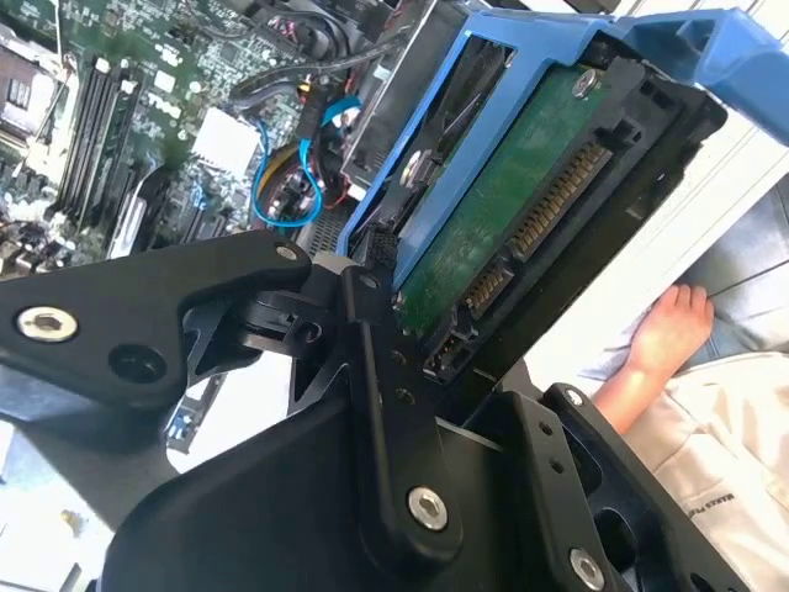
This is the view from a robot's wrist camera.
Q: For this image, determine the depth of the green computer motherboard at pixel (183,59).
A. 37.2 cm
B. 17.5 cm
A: A
